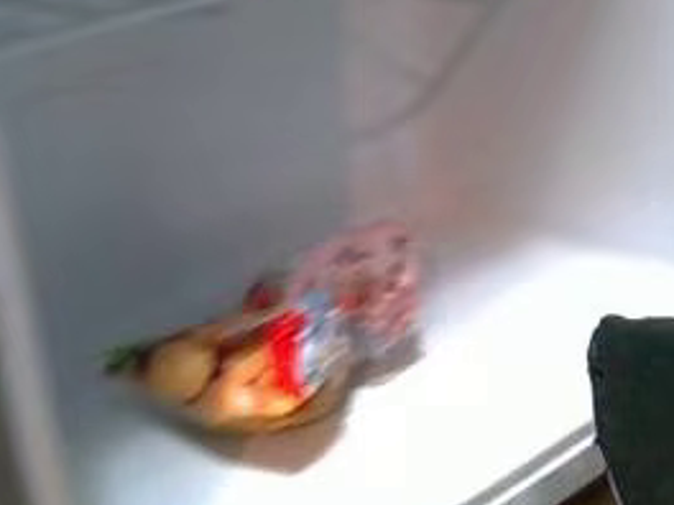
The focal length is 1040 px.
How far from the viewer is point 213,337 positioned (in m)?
0.421

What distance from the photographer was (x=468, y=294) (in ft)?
1.774

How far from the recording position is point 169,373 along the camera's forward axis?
41.4cm

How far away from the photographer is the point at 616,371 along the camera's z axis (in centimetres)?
10.4

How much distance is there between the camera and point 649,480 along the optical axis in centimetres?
9.8

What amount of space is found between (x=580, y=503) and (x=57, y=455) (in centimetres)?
26.6

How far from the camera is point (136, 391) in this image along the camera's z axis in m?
0.453

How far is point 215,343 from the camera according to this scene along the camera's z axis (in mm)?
419

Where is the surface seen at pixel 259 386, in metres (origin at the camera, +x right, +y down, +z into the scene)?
(-0.031, 0.052, 0.402)

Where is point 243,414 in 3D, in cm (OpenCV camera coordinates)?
(-3.6, 6.3, 39.9)

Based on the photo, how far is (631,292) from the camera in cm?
53.7

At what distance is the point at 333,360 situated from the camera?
42.0 cm

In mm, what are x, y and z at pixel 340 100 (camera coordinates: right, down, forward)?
(1, -83, 569)

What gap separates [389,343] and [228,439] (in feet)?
0.282
